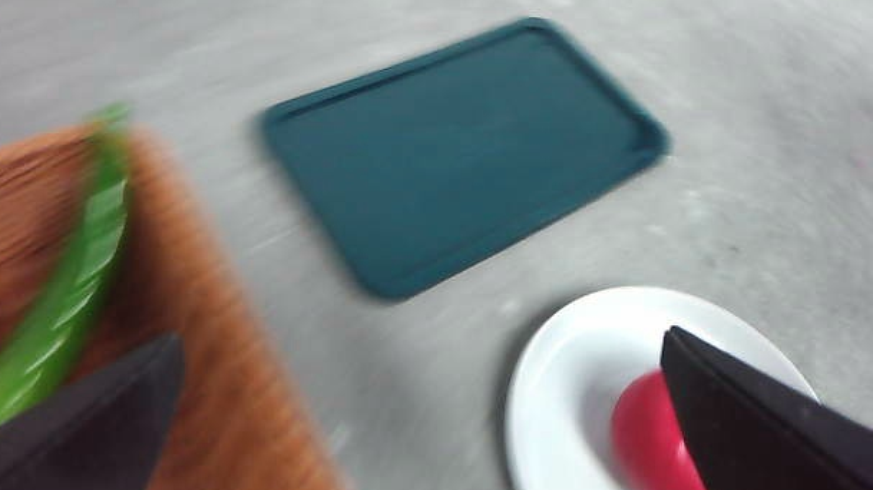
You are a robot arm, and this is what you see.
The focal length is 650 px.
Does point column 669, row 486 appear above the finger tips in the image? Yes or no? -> No
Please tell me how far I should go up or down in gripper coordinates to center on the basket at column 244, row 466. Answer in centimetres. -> Down by 15.2 cm
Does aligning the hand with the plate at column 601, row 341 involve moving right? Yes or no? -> Yes
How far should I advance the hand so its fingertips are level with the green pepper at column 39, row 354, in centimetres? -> 14.3 cm
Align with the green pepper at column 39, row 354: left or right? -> Left
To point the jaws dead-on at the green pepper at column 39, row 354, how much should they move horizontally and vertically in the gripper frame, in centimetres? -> Left by 17.3 cm; down by 10.0 cm
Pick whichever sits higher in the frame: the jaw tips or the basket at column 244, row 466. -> The jaw tips
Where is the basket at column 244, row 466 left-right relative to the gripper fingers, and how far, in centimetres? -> Left by 8.4 cm
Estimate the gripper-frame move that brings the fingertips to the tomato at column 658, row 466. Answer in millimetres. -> Right by 107 mm; down by 154 mm; forward by 133 mm
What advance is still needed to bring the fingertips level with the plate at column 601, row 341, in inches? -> 8.7 in
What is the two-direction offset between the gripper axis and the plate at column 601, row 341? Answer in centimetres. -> Right by 10.2 cm; down by 14.5 cm
